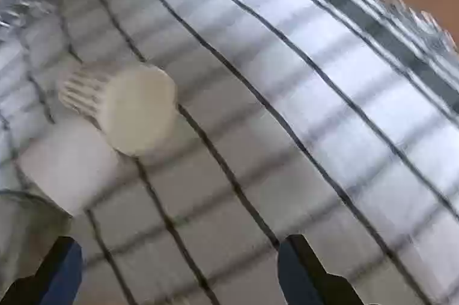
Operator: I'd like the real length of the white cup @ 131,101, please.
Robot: 0.091 metres
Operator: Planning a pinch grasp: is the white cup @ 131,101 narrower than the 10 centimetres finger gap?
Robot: yes
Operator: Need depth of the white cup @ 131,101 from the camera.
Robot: 0.292 metres
